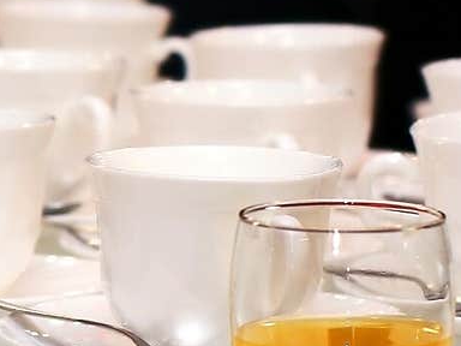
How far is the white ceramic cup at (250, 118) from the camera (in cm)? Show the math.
Edge pixels: (135, 104), (363, 130)
Physical size ≈ 9.7 cm
Apparent size = √((363 − 135)² + (130 − 104)²) = 229 px
Focal length ≈ 4350 px
Depth = focal length × physical size ÷ apparent size = 4350 × 9.7 ÷ 229 = 184.3 cm
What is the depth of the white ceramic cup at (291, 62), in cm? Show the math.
Edge pixels: (187, 77), (377, 77)
Physical size ≈ 8.9 cm
Apparent size = 377 − 187 = 190 px
Depth = focal length × physical size ÷ apparent size = 4350 × 8.9 ÷ 190 = 203.8 cm
